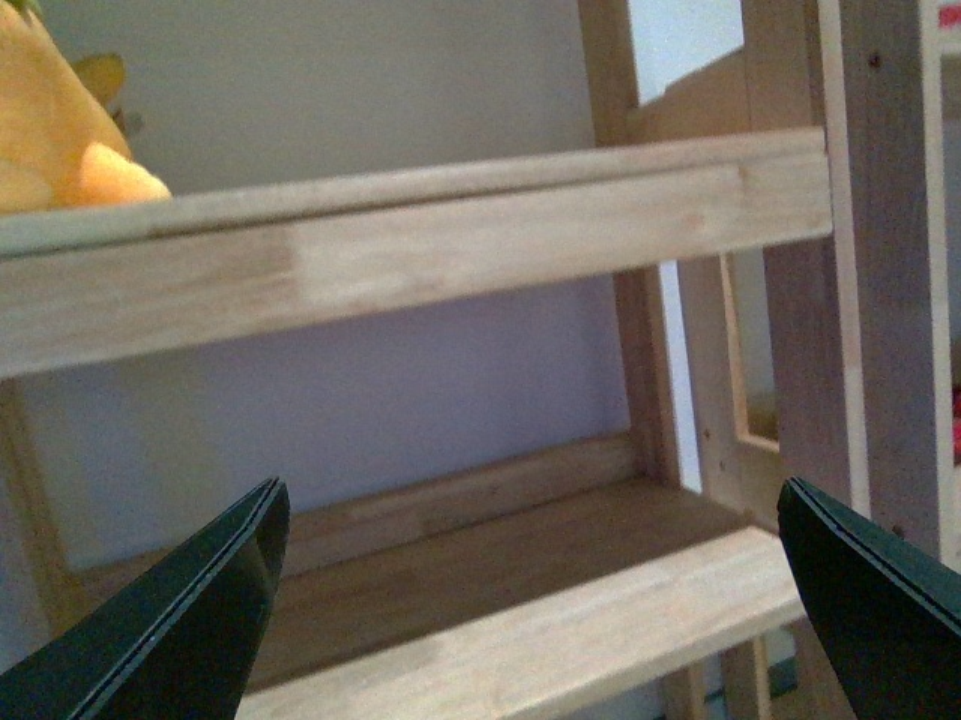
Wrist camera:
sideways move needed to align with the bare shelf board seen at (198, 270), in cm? left by 13.6 cm
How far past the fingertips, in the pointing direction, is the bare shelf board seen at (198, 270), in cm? approx. 17.9 cm
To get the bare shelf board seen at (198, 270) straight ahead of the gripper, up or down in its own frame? down
